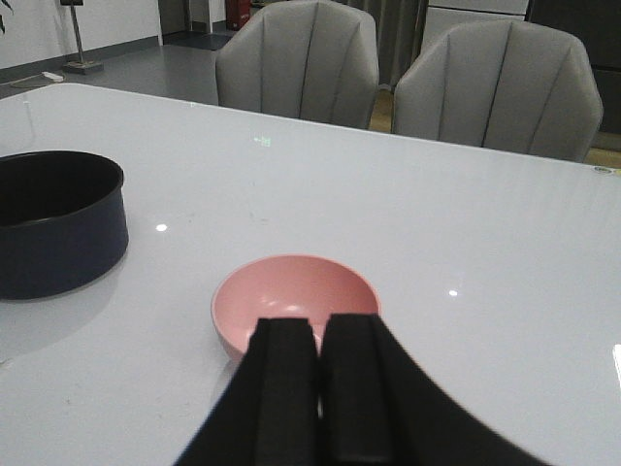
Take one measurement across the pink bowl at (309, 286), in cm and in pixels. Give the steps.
Physical span ≈ 13.4 cm
Edges: (213, 315), (371, 288)
Apparent span = √((371 - 213)² + (315 - 288)²) = 160 px
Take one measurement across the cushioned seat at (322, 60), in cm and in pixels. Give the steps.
Physical span ≈ 43.8 cm
Edges: (225, 45), (378, 69)
Apparent span = √((378 - 225)² + (69 - 45)²) = 155 px
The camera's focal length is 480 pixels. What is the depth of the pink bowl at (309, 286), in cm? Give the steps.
Distance from the camera = focal length × physical span / apparent span = 480 × 13.4 / 160 = 40.2 cm
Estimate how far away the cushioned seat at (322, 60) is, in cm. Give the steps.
Distance from the camera = focal length × physical span / apparent span = 480 × 43.8 / 155 = 135.6 cm
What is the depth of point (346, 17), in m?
1.328
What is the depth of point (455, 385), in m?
0.390
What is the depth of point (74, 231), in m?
0.436
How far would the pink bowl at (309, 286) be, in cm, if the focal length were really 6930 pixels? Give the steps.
Distance from the camera = focal length × physical span / apparent span = 6930 × 13.4 / 160 = 580.4 cm
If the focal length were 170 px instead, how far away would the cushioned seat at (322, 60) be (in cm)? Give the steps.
Distance from the camera = focal length × physical span / apparent span = 170 × 43.8 / 155 = 48.0 cm
